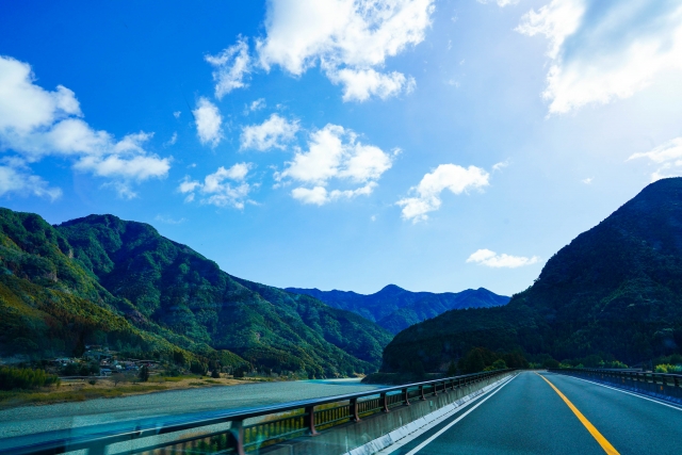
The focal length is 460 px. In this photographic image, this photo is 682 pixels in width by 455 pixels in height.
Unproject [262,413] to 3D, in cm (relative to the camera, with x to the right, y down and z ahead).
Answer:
(-100, 238, 586)

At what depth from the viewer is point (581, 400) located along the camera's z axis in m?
20.5

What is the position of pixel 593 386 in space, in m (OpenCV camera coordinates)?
(18.44, 11.62, 33.53)

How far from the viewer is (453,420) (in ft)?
45.3

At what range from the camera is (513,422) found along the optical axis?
1306cm

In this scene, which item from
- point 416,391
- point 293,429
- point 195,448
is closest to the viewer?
point 195,448

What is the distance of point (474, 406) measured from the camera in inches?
723

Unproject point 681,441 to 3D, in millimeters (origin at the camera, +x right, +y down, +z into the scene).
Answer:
(7115, 4476, 9578)

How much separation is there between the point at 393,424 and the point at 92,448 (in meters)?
7.77

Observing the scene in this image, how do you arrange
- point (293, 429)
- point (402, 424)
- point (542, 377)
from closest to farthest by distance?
point (293, 429) < point (402, 424) < point (542, 377)

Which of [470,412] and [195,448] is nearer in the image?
[195,448]

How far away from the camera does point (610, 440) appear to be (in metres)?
9.68

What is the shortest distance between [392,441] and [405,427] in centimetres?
144

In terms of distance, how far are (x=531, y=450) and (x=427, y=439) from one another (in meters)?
2.25

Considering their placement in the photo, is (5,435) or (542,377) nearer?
(542,377)

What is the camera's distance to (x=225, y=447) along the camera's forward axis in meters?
5.33

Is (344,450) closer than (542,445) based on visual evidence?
Yes

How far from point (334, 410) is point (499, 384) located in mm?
33584

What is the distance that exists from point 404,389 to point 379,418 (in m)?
2.58

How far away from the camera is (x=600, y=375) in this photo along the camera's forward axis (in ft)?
155

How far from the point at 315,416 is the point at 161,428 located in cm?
398

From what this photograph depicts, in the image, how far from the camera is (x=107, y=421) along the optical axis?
72938mm

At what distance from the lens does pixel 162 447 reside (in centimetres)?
439
